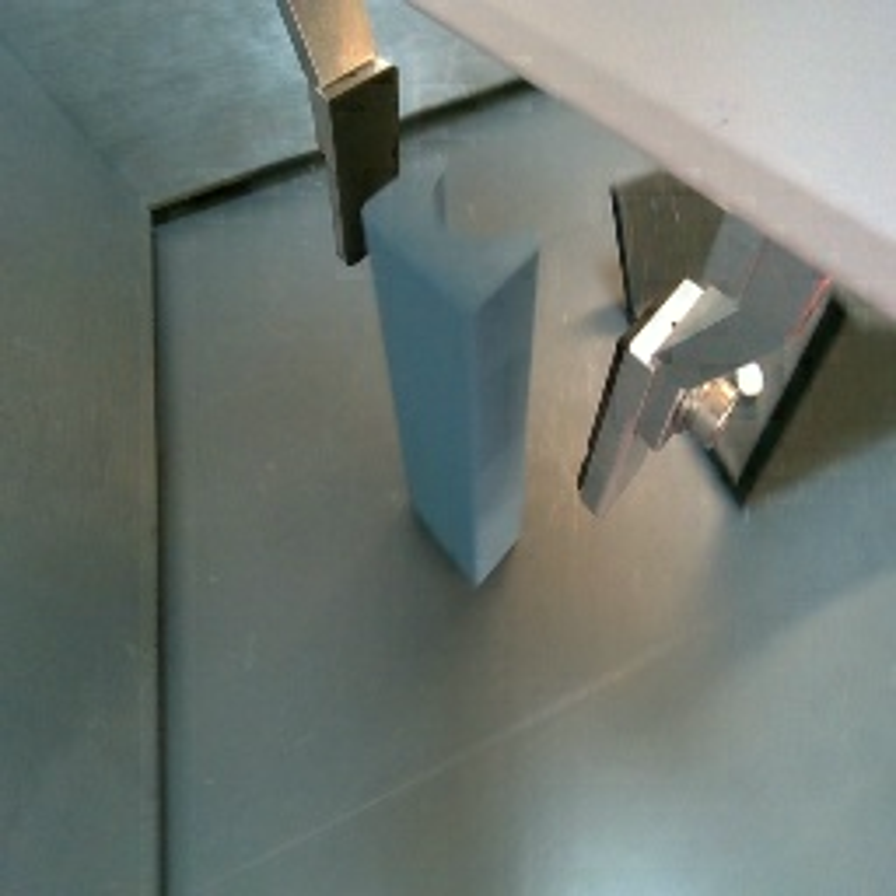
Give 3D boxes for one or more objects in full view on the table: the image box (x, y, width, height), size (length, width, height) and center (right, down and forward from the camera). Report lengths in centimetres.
- blue rectangular block: [364, 172, 175, 412], [3.9, 2.3, 10.0], [0.2, -0.6, 16.4] cm

